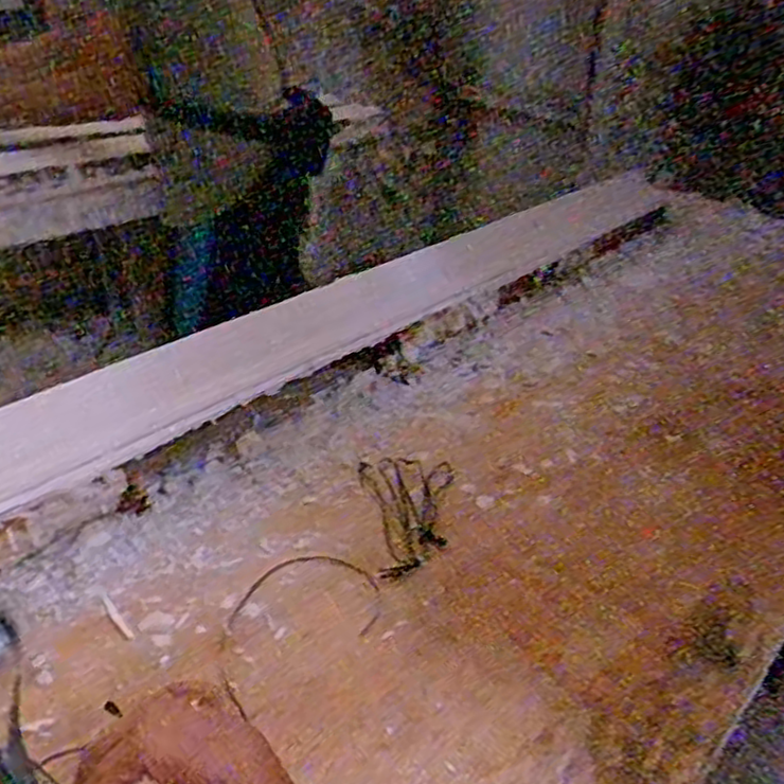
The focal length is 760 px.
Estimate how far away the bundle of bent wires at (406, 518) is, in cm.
68.2
